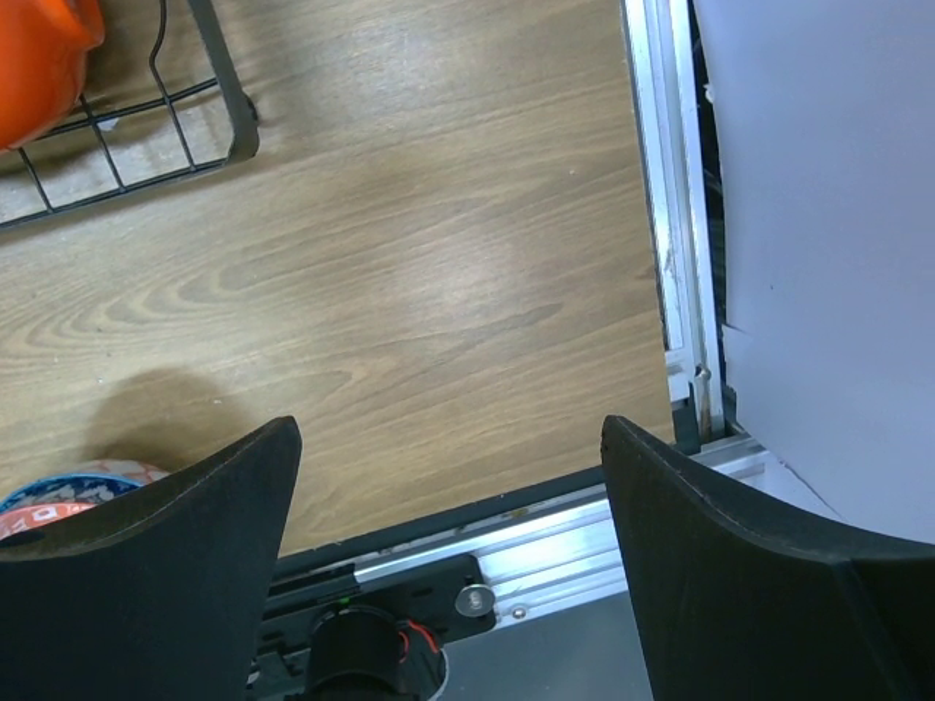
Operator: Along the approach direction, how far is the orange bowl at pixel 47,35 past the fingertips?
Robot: 14.0 centimetres.
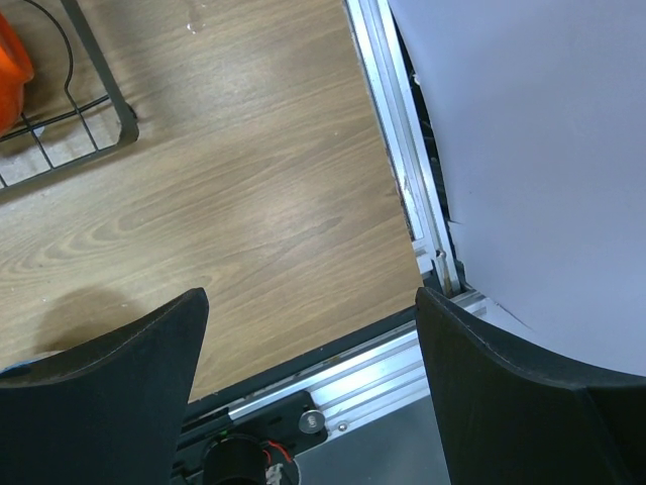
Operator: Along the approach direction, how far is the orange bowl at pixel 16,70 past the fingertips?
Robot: 15.8 centimetres.
